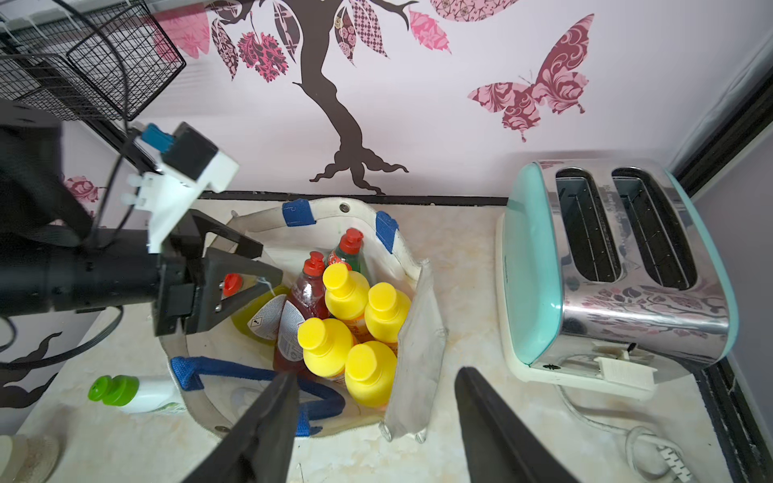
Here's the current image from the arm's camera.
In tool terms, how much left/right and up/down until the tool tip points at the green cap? left by 0.310 m, down by 0.211 m
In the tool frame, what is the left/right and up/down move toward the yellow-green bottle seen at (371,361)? left by 0.006 m, down by 0.107 m
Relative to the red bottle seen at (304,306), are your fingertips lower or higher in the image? lower
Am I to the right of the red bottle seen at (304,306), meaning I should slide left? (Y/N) Y
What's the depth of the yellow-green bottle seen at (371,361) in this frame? about 0.231 m
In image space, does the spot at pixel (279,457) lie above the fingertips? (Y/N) N
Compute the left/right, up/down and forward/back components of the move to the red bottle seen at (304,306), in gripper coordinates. left by 0.109 m, down by 0.180 m, forward by 0.248 m
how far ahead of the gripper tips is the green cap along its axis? about 0.141 m
